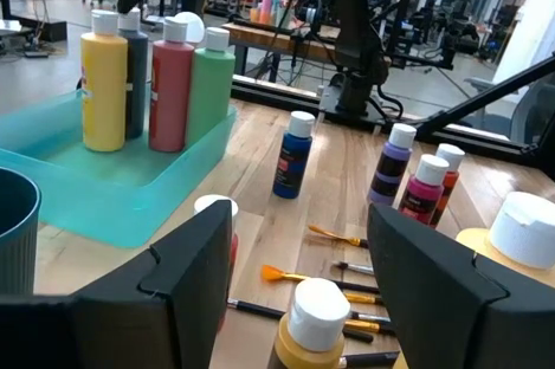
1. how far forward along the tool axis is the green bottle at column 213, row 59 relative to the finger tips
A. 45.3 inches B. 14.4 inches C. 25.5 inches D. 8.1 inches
B
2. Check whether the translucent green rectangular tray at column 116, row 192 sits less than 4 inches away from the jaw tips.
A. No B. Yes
A
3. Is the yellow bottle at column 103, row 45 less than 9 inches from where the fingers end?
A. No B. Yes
A
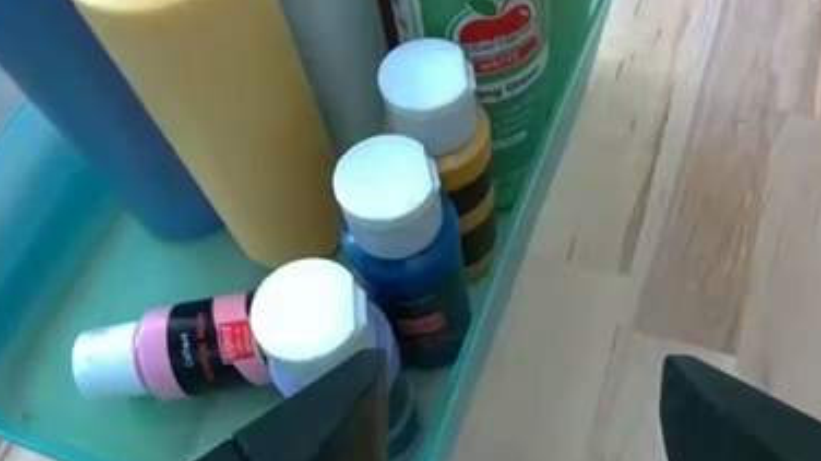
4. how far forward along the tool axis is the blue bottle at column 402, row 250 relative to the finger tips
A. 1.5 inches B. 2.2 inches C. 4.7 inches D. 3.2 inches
D
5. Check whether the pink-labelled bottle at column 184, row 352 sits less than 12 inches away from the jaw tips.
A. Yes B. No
A
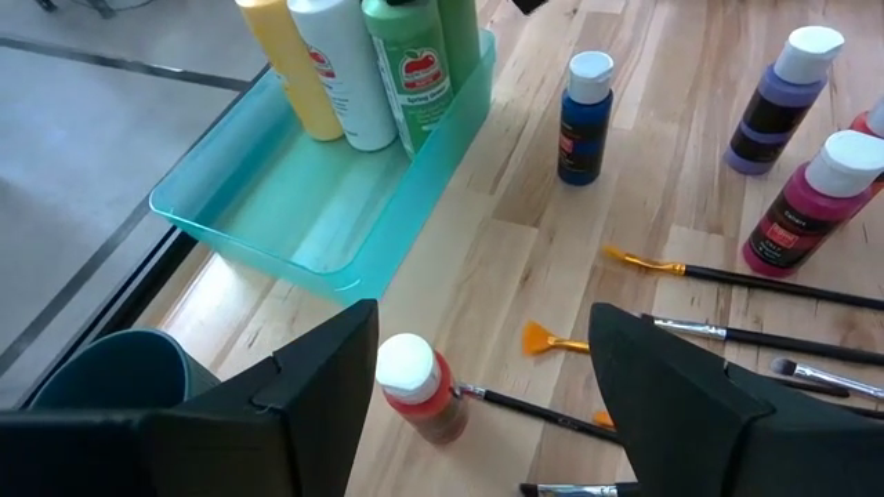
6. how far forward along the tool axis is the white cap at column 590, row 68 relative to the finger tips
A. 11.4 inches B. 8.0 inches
B
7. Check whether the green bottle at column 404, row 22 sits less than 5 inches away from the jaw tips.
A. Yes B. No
B
